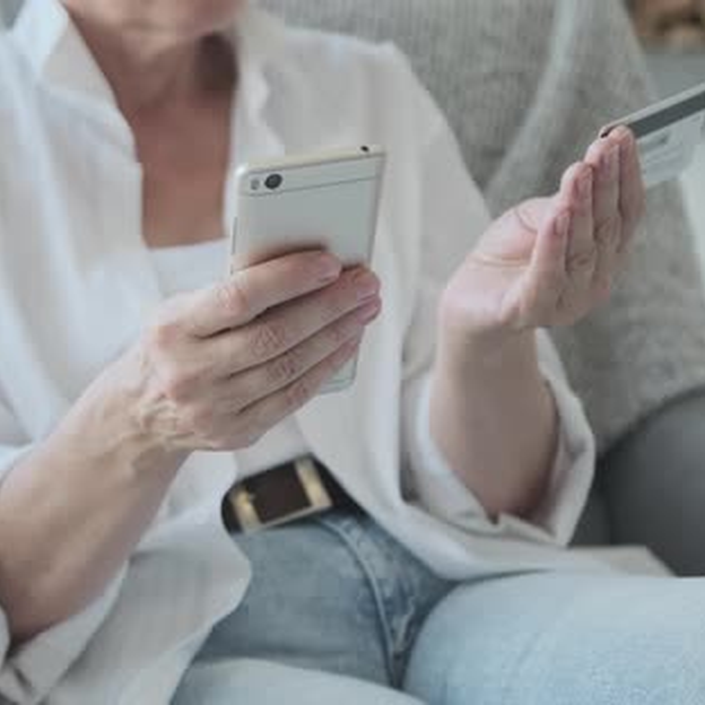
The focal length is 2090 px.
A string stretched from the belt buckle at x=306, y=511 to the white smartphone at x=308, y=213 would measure 0.33 meters.
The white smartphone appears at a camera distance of 1.12 meters.
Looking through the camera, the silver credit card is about 1.19 meters away.
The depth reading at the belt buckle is 1.40 meters.
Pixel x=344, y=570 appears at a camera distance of 1.35 meters.
